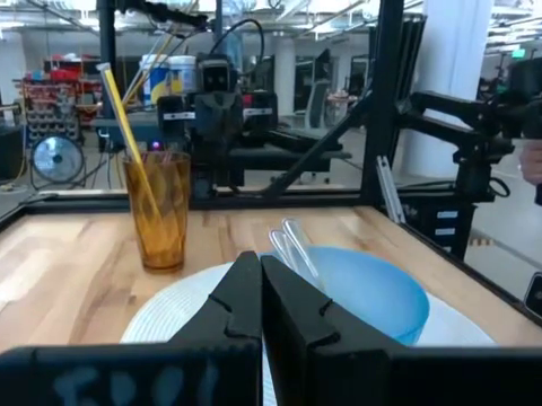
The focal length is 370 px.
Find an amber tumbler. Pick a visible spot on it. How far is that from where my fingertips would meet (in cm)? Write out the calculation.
Where the fingertips would meet: at (263, 273), depth ≈ 11.0 cm
Amber tumbler: at (160, 213), depth ≈ 41.9 cm
Ahead = object depth - fingertip depth = 41.9 - 11.0 = 30.9 cm
Right of the fingertips ≈ -8.9 cm
Down from the fingertips ≈ -1.4 cm
Total distance = √(ahead² + right² + down²) = √(30.9² + (-8.9)² + (-1.4)²) = 32.2 cm
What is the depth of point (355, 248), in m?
0.485
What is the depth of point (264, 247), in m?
0.491
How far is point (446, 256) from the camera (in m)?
0.467
